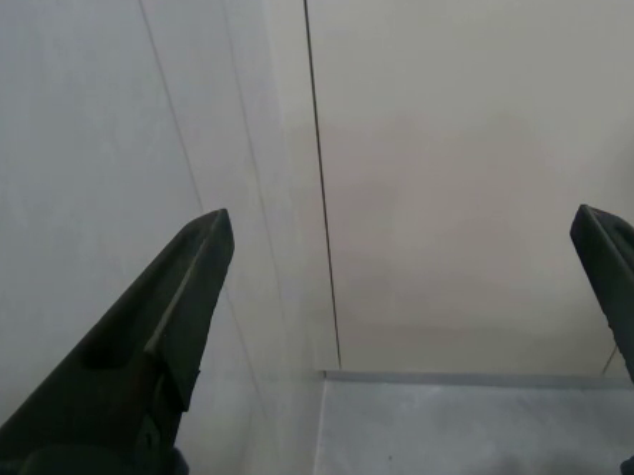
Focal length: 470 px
[INFO] camera depth of the spot at x=196, y=118 (centimetres): 24.8
[INFO] camera range to the spot at x=628, y=12 (centimetres): 34.7
[INFO] more distant: the spot at x=238, y=404 or the spot at x=30, y=116: spot at x=238, y=404
[INFO] distance from camera to the spot at x=444, y=462 (centimetres): 65.0
[INFO] the spot at x=558, y=344-the spot at x=587, y=175 closer to camera: spot at x=587, y=175
[INFO] d(the spot at x=628, y=12, the spot at x=196, y=118) (centimetres): 34.8
